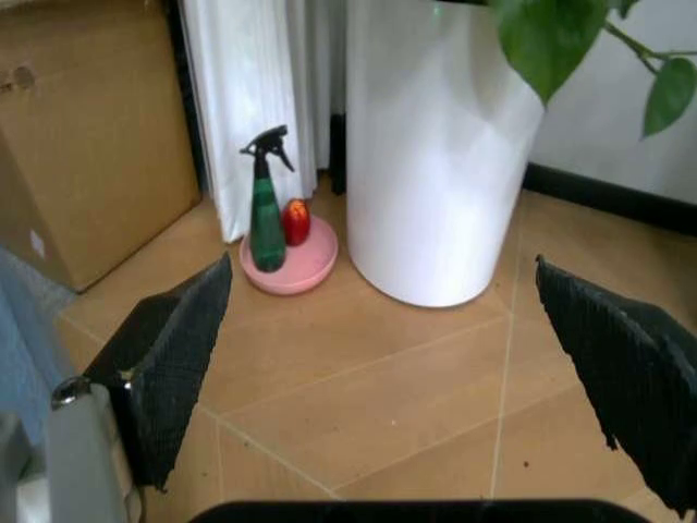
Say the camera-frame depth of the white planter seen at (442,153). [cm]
54.4 centimetres.

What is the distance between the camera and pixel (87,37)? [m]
0.598 metres.

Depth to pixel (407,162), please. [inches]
22.6 inches.

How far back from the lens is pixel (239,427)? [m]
0.541 metres.

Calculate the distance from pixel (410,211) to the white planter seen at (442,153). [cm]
9.9 centimetres.

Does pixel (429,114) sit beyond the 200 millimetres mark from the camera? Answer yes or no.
Yes.

